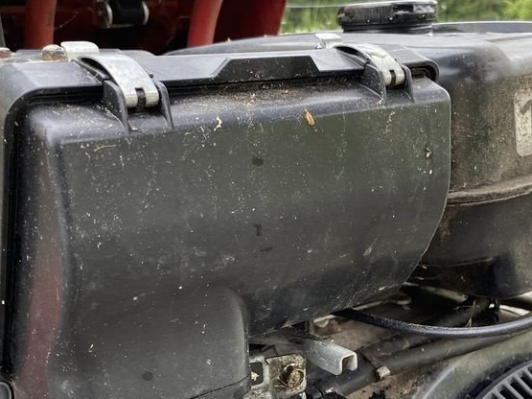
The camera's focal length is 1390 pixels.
How far away from the viewer does point (220,222) sit?
=> 69.2 centimeters
Depth of the black plastic housing at (185,299) from the viewer?
=> 70.2 centimeters
How far do you reckon the fuel tank cap at (388,15) is from point (220,222)?
=> 34.8 centimeters
From the camera, how far is the metal clamp at (117,73)?
=> 66.7 centimeters
